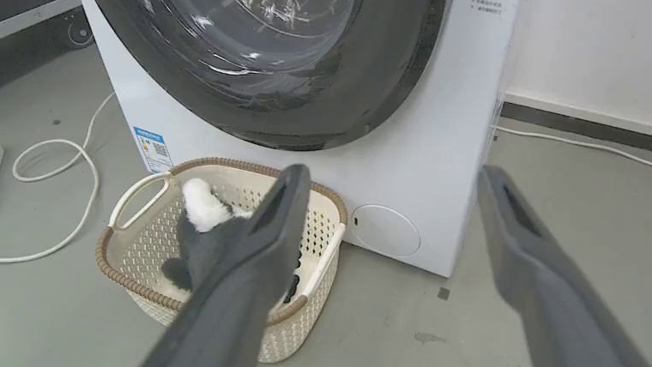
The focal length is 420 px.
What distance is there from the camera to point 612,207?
2.520 feet

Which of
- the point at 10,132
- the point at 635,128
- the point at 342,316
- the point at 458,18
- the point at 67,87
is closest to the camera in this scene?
the point at 458,18

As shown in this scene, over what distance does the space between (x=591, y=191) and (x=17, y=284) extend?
1.038 meters

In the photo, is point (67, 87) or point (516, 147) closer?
point (516, 147)

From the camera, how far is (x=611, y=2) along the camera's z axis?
28.83 inches

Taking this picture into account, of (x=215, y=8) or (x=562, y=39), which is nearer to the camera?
(x=215, y=8)

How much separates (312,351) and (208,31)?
0.465 meters

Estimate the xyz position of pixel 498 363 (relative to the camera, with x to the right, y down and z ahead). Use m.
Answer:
(0.241, 0.253, 0.581)

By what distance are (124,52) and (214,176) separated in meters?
0.228

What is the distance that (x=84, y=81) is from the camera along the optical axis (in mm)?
1211

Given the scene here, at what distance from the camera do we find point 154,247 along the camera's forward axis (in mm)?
676

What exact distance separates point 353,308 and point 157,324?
285mm

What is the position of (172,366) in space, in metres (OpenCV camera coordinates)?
(-0.022, 0.027, 0.067)

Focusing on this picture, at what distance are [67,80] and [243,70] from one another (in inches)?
35.92

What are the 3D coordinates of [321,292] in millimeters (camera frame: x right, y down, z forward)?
(-5, 145, 579)

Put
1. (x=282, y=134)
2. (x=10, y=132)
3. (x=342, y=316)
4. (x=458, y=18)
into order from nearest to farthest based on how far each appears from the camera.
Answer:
(x=458, y=18), (x=282, y=134), (x=342, y=316), (x=10, y=132)

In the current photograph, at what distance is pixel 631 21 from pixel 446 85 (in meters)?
0.595

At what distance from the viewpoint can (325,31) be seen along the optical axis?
505 mm

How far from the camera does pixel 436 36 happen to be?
0.362 metres

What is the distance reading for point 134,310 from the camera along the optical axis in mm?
679

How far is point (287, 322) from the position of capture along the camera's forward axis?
507 millimetres

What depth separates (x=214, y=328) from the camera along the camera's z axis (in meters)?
0.073

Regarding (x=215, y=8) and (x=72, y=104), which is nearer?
(x=215, y=8)
